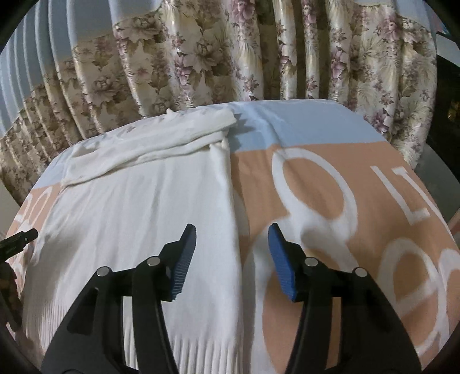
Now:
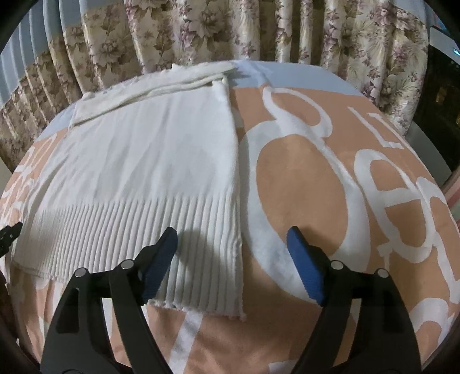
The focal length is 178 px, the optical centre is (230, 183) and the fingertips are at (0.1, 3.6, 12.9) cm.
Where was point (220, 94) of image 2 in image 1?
[219, 171]
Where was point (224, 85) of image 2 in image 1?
[223, 152]
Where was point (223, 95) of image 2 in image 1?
[223, 173]
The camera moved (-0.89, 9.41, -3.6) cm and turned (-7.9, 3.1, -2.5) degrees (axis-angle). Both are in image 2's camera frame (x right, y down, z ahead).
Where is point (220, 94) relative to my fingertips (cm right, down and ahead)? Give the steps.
Same point in image 1: (219, 171)
Lens distortion: too large to triangulate
Depth: about 25.6 cm
Right of the camera: about -1.6 cm
Down from the camera: about -14.1 cm
From the fingertips = (right, down, depth) - fingertips = (-1.6, -14.1, 25.6) - (0.1, 3.6, 12.9) = (-1.7, -17.7, 12.7) cm
Between the fingers? no
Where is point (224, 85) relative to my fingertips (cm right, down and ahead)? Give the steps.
Same point in image 1: (223, 152)
Lens distortion: too large to triangulate
Depth: about 27.5 cm
Right of the camera: about -1.1 cm
Down from the camera: about -17.0 cm
From the fingertips = (right, down, depth) - fingertips = (-1.1, -17.0, 27.5) - (0.1, 3.6, 12.9) = (-1.2, -20.6, 14.6) cm
Between the fingers? no
